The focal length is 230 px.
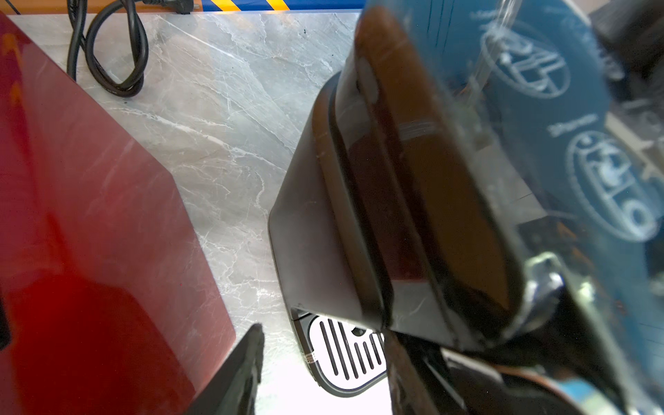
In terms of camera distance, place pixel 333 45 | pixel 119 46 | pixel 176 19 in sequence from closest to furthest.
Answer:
pixel 119 46 < pixel 176 19 < pixel 333 45

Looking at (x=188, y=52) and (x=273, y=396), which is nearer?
(x=273, y=396)

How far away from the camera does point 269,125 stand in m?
0.302

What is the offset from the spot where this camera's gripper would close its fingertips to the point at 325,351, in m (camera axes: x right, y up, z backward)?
(0.001, -0.095, -0.149)

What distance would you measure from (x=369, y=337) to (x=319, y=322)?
2.38 inches

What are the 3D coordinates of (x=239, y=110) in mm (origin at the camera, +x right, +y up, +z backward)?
(-109, 111, -296)

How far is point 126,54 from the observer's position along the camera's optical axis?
274 mm

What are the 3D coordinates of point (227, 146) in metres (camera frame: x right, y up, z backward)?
(-0.117, 0.064, -0.278)

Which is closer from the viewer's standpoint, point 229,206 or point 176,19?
point 229,206

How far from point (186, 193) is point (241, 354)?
0.220 m

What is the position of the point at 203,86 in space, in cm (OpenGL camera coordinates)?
(-15.2, 13.8, -29.1)

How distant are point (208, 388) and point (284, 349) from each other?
19.4cm

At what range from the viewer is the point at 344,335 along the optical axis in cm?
25.4

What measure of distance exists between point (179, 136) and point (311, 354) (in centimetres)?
26.7

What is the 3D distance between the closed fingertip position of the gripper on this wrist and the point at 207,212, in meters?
0.205

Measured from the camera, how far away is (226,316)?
227 millimetres

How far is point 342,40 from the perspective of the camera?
1.266 ft

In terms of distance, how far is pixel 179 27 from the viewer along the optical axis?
0.305m

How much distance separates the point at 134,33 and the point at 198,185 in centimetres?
14.0

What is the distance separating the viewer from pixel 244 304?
236 millimetres

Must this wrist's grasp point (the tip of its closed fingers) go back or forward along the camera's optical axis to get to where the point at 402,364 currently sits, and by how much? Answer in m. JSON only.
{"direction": "back", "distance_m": 0.020}

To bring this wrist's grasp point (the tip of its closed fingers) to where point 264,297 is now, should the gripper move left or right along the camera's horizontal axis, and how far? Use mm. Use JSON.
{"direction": "left", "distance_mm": 64}

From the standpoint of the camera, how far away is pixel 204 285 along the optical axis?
0.228 m

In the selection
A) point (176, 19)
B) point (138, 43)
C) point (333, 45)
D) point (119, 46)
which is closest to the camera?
point (138, 43)

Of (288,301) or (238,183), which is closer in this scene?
(288,301)

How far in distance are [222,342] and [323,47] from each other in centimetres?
39.6

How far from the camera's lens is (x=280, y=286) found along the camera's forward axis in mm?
250
